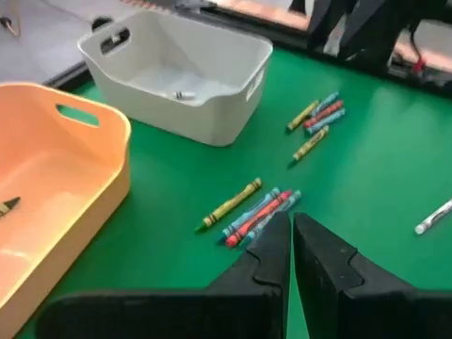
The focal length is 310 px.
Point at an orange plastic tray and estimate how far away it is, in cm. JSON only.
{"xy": [40, 156], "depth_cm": 31.3}
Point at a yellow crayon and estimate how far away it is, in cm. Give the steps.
Pixel: (229, 205)
Edge pixels: (196, 231), (260, 181)
Span in the image = sqrt((260 - 196)^2 + (231 - 181)^2) = 81 px
True span: about 8.5 cm
Depth = focal length * true span / span in the image = 310 * 8.5 / 81 = 32.5 cm
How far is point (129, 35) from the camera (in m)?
0.406
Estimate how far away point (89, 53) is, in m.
0.346
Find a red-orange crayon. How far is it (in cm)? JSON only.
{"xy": [239, 234], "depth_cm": 28.3}
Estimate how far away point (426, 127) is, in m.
0.443
